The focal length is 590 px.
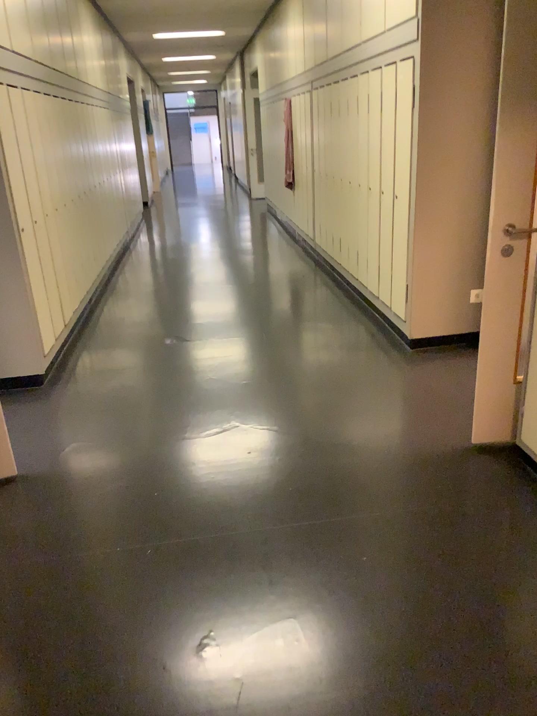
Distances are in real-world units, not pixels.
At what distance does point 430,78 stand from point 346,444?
83.8 inches

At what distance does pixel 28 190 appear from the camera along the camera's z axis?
3.56m

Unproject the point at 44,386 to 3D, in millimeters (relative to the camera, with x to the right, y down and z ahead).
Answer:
(-1407, 227, 3746)

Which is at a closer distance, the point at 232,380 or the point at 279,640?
the point at 279,640

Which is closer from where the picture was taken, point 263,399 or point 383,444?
point 383,444

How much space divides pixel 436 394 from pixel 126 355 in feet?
7.03

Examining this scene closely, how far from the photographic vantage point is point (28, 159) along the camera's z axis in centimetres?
359

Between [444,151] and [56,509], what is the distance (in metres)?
2.88

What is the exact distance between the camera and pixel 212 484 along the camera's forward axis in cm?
261

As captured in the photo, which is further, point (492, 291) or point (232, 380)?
point (232, 380)

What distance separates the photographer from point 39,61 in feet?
14.1

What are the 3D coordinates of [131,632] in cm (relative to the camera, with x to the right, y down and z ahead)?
(-43, 88, 186)

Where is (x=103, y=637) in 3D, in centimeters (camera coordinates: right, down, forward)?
(-51, 90, 185)

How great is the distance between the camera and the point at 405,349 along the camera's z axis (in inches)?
156

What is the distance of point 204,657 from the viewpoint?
1.75m

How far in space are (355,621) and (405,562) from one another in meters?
0.33

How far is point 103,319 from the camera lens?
497cm

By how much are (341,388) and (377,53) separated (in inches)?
92.0

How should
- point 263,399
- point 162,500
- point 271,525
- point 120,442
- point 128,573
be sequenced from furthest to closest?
point 263,399, point 120,442, point 162,500, point 271,525, point 128,573

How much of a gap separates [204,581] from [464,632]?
2.80ft

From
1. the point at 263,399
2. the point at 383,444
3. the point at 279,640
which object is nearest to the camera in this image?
the point at 279,640

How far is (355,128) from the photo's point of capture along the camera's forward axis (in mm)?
4676

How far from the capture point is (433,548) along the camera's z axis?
213cm
